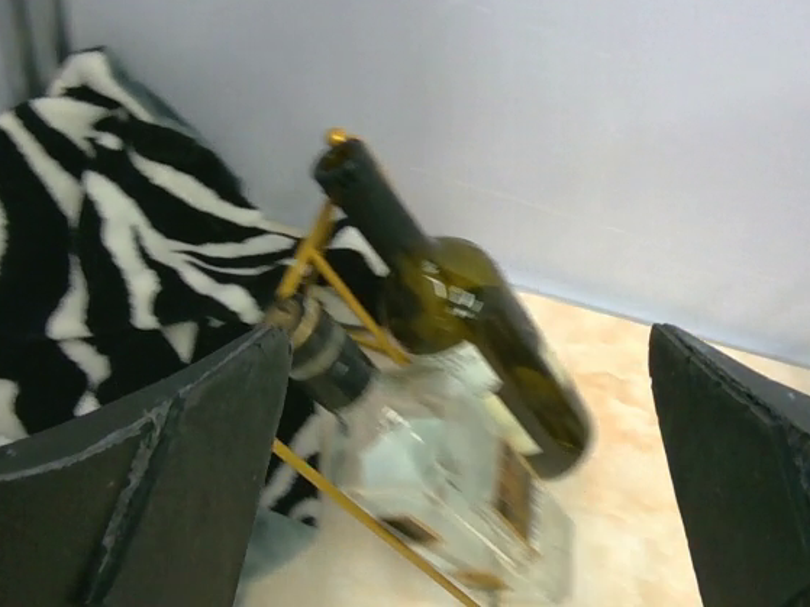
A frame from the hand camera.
1. Report fingertip-to-zebra-striped cloth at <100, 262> range.
330mm
2. Is the gripper going to be short of the wine bottle at <454, 316> even after moving 200mm in the direction it points? (yes/no)
no
